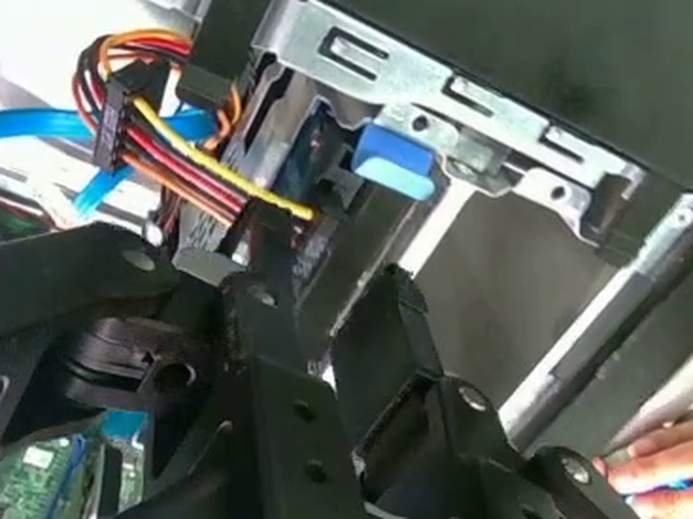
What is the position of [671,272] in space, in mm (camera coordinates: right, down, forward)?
(70, 3, 170)

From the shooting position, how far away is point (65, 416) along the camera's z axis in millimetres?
100

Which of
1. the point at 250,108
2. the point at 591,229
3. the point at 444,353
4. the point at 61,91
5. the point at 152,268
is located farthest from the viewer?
the point at 61,91

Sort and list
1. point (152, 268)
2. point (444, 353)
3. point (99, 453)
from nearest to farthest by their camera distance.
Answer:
point (152, 268)
point (444, 353)
point (99, 453)

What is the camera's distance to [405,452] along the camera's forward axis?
123mm

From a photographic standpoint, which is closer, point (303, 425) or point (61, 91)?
point (303, 425)

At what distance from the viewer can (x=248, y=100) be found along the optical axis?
0.697 feet

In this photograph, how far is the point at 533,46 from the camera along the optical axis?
135 mm

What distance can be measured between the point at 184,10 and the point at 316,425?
0.076m

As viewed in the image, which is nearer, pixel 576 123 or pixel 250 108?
pixel 576 123

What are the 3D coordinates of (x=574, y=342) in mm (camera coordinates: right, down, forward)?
(53, 20, 180)

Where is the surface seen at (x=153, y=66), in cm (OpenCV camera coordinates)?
(-4.0, -4.0, 15.6)

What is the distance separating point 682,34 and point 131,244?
0.332 ft

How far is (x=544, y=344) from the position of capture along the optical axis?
0.627ft

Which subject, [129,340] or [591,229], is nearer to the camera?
[129,340]

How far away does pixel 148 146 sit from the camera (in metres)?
0.157

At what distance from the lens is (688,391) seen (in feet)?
1.466

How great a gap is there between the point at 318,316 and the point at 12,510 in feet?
0.988

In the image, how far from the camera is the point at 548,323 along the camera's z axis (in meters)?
0.196

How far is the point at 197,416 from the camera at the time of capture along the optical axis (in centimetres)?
11.1

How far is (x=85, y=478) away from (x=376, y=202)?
9.64 inches

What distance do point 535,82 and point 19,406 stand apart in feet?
0.333

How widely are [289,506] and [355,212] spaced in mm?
102
